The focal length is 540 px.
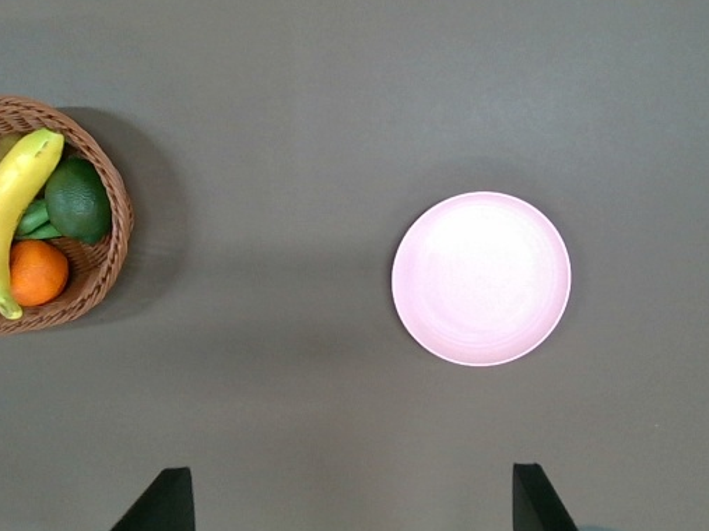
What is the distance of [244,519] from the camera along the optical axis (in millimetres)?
701

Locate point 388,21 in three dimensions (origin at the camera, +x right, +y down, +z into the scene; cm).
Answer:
(3.6, -26.1, 58.2)

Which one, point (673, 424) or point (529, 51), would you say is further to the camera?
point (673, 424)

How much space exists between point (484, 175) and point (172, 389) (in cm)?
45.6

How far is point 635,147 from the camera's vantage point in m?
0.573

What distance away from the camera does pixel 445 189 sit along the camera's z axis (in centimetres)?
60.3

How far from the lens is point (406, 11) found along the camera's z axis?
578 mm

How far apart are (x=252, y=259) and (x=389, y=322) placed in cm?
17.6

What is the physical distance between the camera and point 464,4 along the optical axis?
1.871 feet

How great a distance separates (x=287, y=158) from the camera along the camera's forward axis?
24.32 inches

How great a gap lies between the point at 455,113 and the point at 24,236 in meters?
0.498

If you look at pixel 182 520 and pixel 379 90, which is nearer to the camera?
pixel 182 520

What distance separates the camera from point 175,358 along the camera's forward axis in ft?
2.209

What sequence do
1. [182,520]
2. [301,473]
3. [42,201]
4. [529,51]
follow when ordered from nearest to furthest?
[182,520], [529,51], [42,201], [301,473]

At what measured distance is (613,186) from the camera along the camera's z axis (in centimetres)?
58.2

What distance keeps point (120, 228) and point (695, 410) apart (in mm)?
685

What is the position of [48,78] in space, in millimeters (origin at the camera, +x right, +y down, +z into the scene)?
(-344, -210, 633)

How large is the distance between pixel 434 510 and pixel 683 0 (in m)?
0.648

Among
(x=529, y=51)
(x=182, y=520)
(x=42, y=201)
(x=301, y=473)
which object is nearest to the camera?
(x=182, y=520)

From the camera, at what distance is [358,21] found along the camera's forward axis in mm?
585

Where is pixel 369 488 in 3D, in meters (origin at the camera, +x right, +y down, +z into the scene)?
(0.020, 0.281, 0.675)

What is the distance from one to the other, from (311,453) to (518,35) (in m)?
0.542

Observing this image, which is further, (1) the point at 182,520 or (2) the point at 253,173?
(2) the point at 253,173
